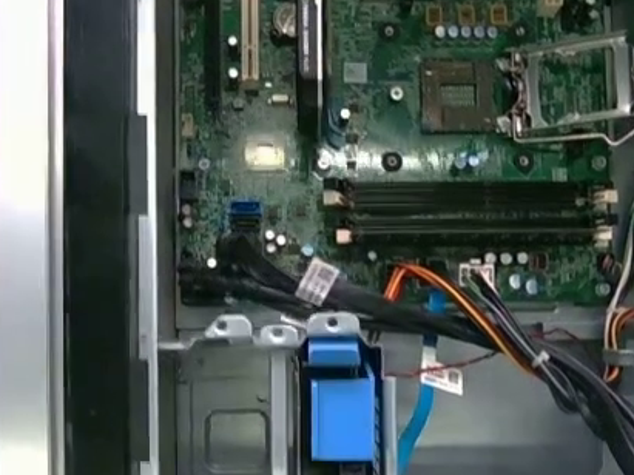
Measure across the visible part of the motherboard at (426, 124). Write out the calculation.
Physical size ≈ 22.1 cm
Edges: (181, 124), (583, 124)
Size in the image = 583 - 181 = 402 px
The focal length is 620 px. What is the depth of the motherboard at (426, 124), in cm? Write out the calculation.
Distance from the camera = focal length · physical size / size in the image = 620 · 22.1 / 402 = 34.1 cm
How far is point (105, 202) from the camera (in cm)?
18.5
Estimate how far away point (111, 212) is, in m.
0.185
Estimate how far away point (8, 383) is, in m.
0.359
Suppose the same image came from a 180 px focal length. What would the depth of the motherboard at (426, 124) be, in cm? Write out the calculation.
Distance from the camera = focal length · physical size / size in the image = 180 · 22.1 / 402 = 9.9 cm
